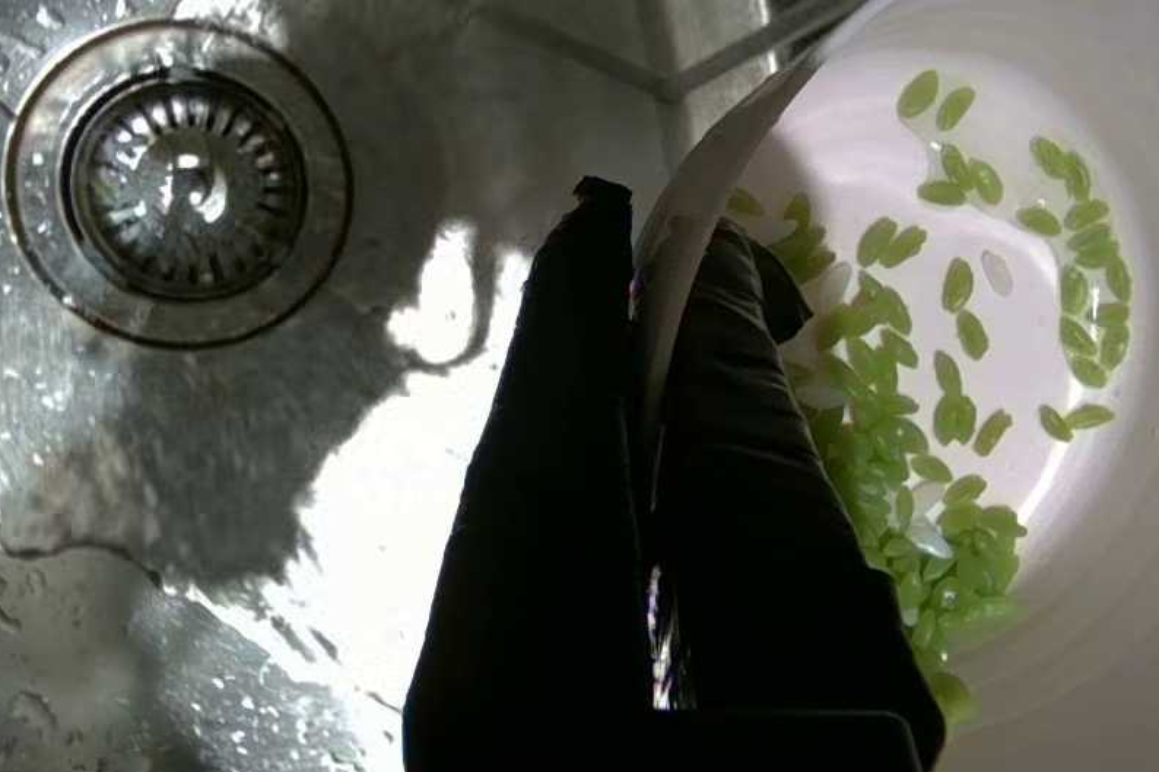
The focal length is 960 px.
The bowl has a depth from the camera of 0.139m.
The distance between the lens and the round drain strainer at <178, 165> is 0.325m.
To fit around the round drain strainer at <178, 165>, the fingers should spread 0.111m.
